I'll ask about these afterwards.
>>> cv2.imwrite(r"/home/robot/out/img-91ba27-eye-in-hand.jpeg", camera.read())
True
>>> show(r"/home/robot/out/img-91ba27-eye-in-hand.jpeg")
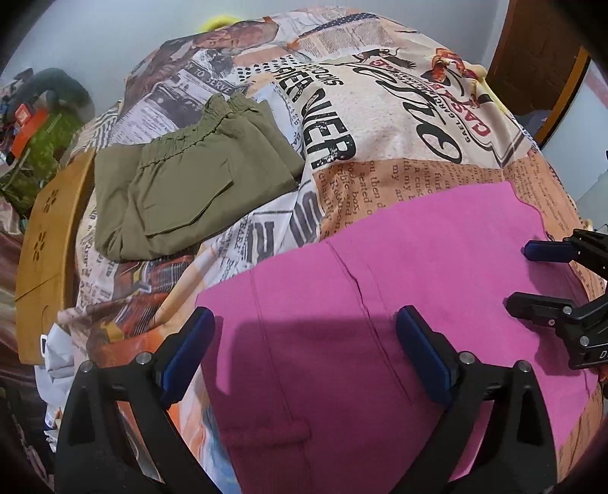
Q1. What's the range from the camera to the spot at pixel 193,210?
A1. ~22 centimetres

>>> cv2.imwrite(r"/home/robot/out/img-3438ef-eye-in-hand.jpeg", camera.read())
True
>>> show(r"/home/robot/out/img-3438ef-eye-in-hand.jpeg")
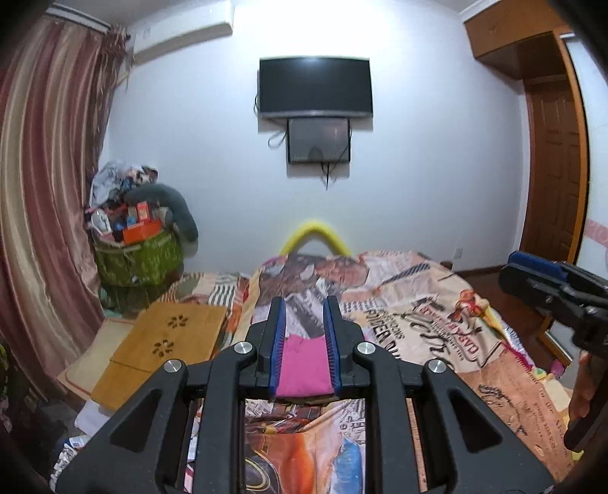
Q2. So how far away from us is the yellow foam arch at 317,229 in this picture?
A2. ~161 centimetres

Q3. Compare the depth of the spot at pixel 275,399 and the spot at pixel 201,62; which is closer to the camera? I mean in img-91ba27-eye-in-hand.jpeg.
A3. the spot at pixel 275,399

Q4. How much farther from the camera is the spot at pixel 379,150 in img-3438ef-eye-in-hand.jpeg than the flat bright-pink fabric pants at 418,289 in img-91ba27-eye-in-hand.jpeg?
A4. 133 centimetres

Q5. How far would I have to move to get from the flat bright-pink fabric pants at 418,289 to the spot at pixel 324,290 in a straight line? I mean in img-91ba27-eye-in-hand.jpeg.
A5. ~5 centimetres

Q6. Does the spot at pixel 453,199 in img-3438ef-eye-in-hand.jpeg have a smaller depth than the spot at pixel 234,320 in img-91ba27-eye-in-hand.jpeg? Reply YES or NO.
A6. NO

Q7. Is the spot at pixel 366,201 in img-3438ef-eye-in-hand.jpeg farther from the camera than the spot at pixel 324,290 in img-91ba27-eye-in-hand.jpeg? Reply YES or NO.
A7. YES

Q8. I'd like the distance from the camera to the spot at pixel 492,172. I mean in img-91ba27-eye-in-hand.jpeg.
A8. ~22 centimetres

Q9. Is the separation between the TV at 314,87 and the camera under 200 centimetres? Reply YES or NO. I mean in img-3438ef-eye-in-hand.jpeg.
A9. YES

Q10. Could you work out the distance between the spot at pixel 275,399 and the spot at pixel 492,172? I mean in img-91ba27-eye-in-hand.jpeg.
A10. ~34 centimetres

